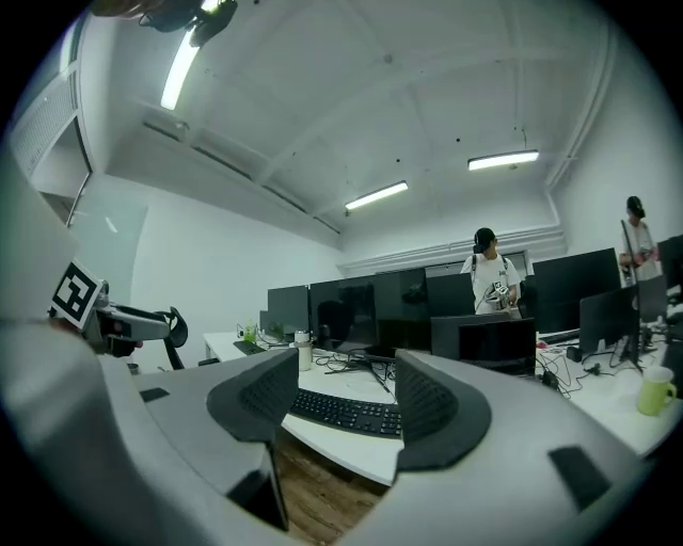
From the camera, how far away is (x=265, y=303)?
8.264ft

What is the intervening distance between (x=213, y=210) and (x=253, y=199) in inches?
32.86

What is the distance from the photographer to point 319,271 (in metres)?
3.78

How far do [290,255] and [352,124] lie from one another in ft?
8.32

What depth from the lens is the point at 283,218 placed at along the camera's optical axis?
318.4cm

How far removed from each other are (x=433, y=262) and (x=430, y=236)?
0.59 metres

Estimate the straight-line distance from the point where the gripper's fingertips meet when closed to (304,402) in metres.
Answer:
0.51

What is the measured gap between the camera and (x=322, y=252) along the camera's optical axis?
13.151 ft

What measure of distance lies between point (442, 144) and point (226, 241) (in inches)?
148.44

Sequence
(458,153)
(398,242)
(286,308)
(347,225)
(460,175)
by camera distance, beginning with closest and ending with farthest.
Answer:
(286,308) → (458,153) → (460,175) → (398,242) → (347,225)

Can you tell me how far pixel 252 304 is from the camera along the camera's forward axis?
91.43 inches

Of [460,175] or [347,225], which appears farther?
[347,225]

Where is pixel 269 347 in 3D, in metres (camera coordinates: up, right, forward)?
(-0.578, -0.568, 1.111)

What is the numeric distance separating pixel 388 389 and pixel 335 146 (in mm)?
3062

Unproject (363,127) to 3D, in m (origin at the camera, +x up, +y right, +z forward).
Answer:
(2.141, 0.295, 1.901)

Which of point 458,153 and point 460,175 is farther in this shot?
point 460,175

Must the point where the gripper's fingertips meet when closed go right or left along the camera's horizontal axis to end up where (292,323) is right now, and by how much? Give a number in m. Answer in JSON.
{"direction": "left", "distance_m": 0.337}

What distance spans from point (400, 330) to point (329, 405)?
0.36m

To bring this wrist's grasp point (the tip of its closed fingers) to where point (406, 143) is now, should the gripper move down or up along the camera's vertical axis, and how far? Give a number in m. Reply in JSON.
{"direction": "up", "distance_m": 2.135}

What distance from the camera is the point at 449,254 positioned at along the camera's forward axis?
117.24 inches

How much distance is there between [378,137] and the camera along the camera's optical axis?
204.4 cm

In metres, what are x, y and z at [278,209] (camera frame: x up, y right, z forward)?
(1.310, -1.367, 3.116)

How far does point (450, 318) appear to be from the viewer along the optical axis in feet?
2.08

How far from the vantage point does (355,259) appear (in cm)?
439.2

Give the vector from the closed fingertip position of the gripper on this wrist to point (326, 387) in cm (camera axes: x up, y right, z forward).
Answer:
(-42.0, -6.4, 46.7)

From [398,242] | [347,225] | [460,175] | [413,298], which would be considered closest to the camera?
[413,298]

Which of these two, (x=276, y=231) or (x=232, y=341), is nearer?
(x=232, y=341)
